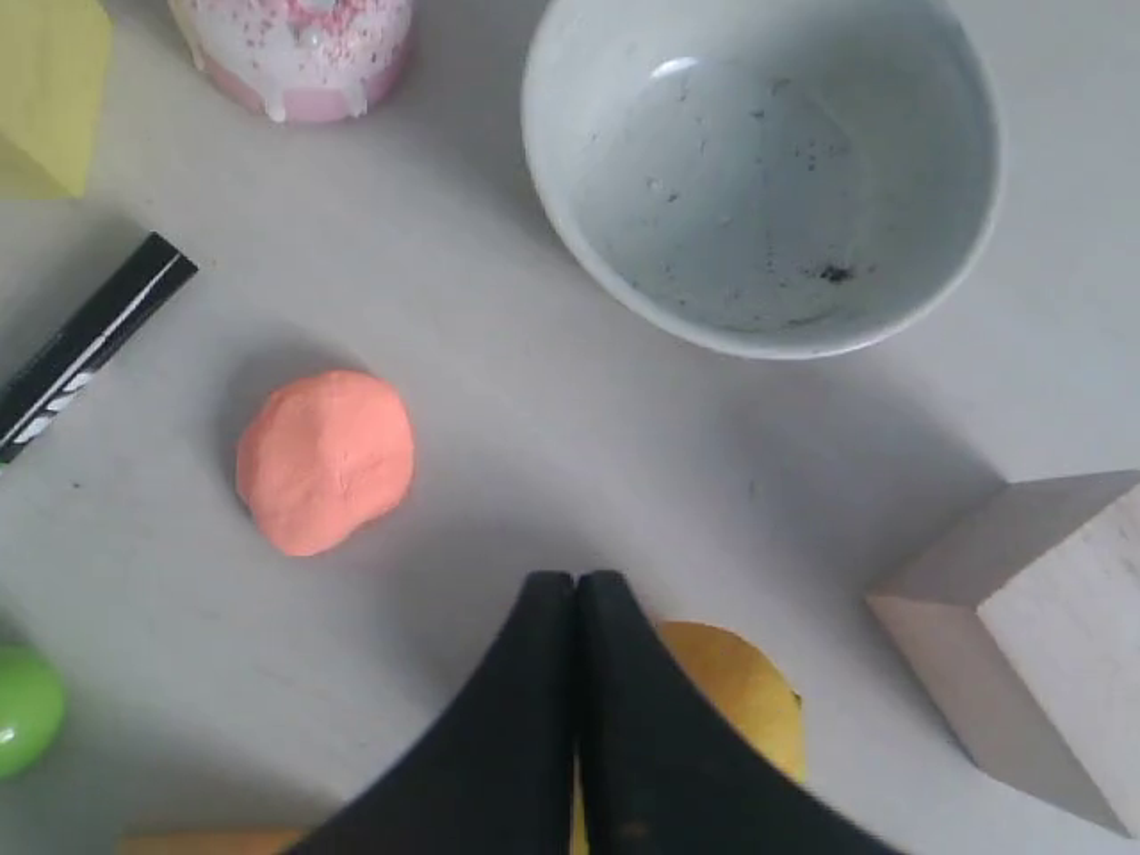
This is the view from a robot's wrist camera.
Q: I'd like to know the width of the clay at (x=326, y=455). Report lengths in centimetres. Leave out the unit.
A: 4.9
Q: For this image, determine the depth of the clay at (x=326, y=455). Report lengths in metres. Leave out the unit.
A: 0.238
